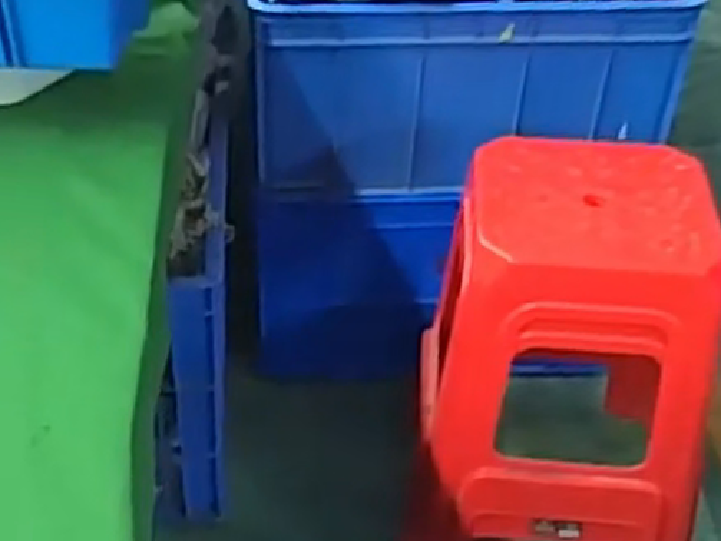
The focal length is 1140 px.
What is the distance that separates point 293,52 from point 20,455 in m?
0.89

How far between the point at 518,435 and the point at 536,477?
1.313 ft

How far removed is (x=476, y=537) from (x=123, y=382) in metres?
0.80

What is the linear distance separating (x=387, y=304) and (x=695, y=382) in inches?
21.35

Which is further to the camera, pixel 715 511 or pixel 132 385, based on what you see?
pixel 715 511

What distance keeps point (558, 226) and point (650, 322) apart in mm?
142

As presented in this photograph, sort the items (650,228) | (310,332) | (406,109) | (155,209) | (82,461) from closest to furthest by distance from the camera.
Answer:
(82,461) < (155,209) < (650,228) < (406,109) < (310,332)

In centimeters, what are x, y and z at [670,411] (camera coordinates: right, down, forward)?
(34.7, 16.1, 129.9)

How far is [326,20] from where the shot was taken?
140.9 cm

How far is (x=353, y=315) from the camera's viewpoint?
66.20 inches

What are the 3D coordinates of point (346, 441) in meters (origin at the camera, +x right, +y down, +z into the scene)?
(-0.023, 0.264, 1.730)

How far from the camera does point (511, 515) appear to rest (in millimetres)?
1366

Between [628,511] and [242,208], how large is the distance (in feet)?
2.21

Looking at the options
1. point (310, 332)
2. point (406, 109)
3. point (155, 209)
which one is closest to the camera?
point (155, 209)

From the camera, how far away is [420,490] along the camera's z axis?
4.597 feet

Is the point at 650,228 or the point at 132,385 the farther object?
the point at 650,228

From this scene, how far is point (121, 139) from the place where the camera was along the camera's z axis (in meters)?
0.90

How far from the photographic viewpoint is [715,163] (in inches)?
96.90

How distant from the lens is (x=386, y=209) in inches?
62.92

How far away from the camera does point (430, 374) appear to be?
146.4 cm

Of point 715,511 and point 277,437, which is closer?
point 715,511

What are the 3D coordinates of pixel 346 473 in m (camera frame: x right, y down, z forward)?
(-0.023, 0.313, 1.735)

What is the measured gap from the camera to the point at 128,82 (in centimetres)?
96.2
